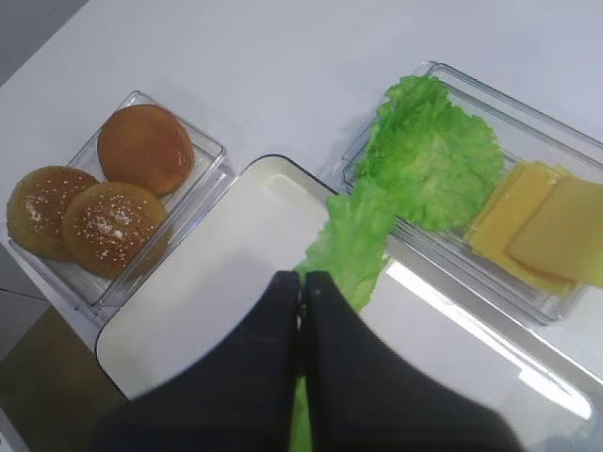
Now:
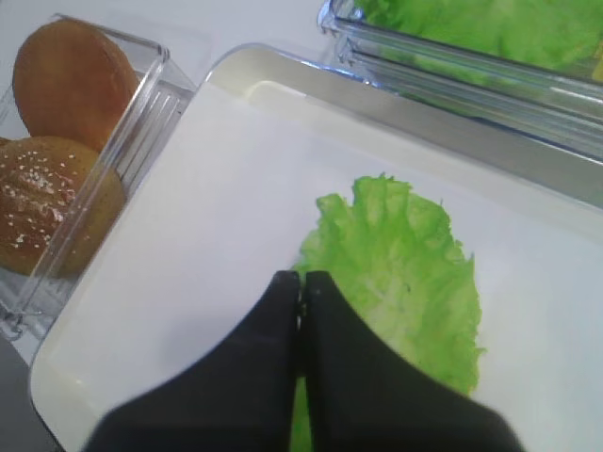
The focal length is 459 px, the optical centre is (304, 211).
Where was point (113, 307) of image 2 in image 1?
[162, 308]
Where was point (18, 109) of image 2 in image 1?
[98, 154]
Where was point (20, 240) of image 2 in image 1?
[104, 254]
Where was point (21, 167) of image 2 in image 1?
[112, 205]
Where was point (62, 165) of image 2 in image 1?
[139, 207]
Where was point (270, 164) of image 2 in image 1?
[280, 233]
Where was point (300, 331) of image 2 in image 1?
on the gripper
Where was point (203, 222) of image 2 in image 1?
[231, 262]
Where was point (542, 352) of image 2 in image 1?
hidden
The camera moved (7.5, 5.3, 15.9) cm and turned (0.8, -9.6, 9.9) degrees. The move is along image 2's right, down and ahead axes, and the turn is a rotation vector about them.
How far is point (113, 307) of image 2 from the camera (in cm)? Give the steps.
Match in image 1: (162, 308)
Lens distortion: small
Corrected for the turn = (162, 308) rotated by (-0.8, 9.6, -9.9) degrees = (261, 327)
Parallax in x = 261 - 113 = 148 px
Pixels from centre = 261 - 304 = -43 px
Depth = (focal length * move right - pixels from centre * move ahead) / parallax = (459 * 7.5 - (-43) * 15.9) / 148 = (3442.5 - (-683.7)) / 148 = 4126.2 / 148 = 27.9 cm
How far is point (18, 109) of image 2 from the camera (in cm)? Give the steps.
Match in image 1: (98, 154)
Lens distortion: small
Corrected for the turn = (98, 154) rotated by (-0.8, 9.6, -9.9) degrees = (179, 191)
Parallax in x = 179 - 18 = 161 px
Pixels from centre = 179 - 304 = -125 px
Depth = (focal length * move right - pixels from centre * move ahead) / parallax = (459 * 7.5 - (-125) * 15.9) / 161 = (3442.5 - (-1987.5)) / 161 = 5430 / 161 = 33.7 cm
